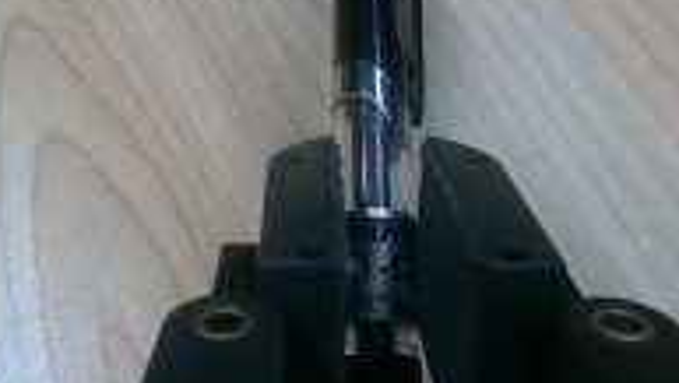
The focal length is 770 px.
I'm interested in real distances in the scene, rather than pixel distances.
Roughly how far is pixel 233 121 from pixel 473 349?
0.258ft

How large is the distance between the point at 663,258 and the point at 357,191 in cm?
6.5

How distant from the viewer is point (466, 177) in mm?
93

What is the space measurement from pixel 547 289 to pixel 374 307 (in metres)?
0.03

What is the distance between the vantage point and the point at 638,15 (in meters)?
0.16

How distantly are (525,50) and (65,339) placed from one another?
0.336 ft

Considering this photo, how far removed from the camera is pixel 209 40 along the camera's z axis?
0.15m

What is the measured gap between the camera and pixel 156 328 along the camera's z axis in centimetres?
12.6

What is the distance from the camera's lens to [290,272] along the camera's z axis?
7.7 centimetres

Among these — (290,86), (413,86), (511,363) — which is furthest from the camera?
(290,86)

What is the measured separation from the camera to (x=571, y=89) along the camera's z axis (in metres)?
0.15

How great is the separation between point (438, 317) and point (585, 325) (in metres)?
0.02

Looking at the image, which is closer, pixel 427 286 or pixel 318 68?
pixel 427 286

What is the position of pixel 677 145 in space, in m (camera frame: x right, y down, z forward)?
(0.064, -0.009, 0.148)

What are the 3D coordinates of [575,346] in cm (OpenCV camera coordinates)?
(2.1, 1.4, 7.1)

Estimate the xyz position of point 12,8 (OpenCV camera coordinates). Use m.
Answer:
(-0.066, -0.037, 0.150)

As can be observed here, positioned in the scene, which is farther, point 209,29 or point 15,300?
point 209,29

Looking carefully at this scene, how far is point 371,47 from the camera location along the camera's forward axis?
11.7 cm

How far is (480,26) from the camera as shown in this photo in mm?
157

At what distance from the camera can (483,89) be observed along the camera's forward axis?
150 mm

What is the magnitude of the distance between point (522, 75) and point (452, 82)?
0.047 feet

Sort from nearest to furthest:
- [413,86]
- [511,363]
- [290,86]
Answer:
1. [511,363]
2. [413,86]
3. [290,86]

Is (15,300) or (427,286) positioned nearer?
(427,286)
